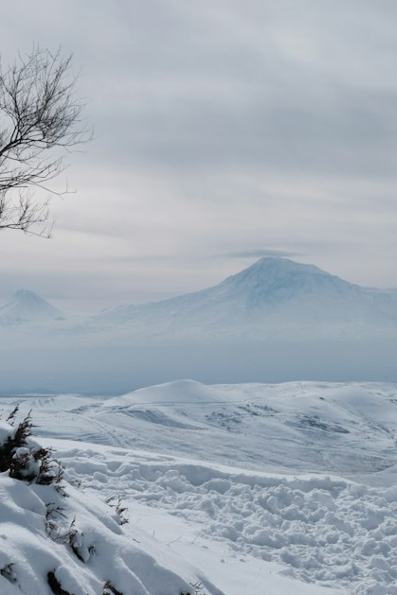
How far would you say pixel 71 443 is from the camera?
565 inches

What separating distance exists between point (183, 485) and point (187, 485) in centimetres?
8

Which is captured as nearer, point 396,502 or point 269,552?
point 269,552

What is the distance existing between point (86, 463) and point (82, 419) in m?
50.1

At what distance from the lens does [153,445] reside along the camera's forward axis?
53.7m

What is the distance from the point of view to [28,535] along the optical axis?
5.04m

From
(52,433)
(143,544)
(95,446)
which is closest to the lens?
(143,544)

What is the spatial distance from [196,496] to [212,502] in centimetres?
41

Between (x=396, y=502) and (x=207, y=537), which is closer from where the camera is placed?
(x=207, y=537)

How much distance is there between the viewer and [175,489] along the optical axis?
1183cm

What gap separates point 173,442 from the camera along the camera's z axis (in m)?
59.6

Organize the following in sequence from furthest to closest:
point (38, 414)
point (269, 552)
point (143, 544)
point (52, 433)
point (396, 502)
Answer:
point (38, 414) → point (52, 433) → point (396, 502) → point (269, 552) → point (143, 544)

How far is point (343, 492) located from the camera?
466 inches

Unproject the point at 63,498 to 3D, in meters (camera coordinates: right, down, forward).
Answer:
(-1.18, 1.78, 6.08)

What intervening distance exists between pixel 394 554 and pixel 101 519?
4.42 metres

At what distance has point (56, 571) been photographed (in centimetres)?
489

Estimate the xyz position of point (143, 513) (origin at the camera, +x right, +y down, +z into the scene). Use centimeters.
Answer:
(-81, 318, 1016)

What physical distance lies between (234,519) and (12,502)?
5602mm

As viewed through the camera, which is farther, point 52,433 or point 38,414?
point 38,414

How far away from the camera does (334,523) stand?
411 inches

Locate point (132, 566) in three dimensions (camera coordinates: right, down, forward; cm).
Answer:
(-60, 242, 617)

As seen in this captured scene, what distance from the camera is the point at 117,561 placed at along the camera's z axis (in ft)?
19.3

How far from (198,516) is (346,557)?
2314mm
